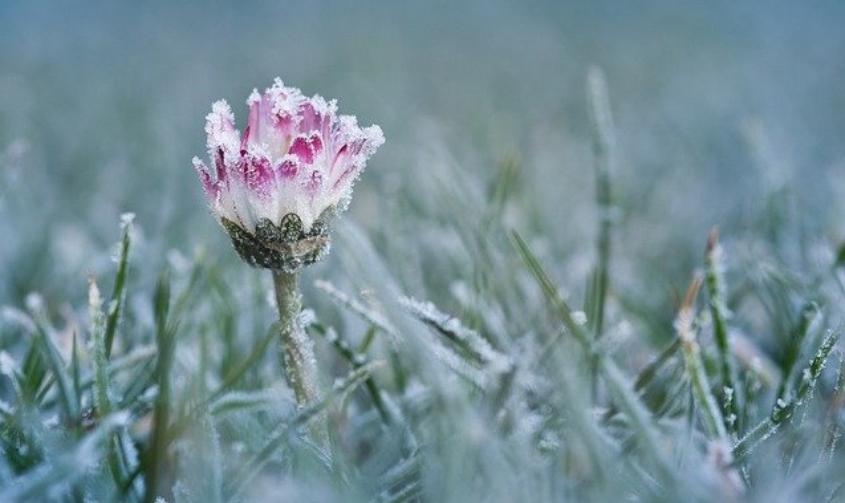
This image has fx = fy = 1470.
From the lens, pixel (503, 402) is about 11.7 centimeters away.
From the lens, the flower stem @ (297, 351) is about 12.2 centimeters away.
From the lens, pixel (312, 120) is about 12.2 centimeters away.
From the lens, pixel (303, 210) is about 11.8 centimeters away.
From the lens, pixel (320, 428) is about 12.1 centimeters away.
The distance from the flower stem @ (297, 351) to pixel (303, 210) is 1.2 centimeters.
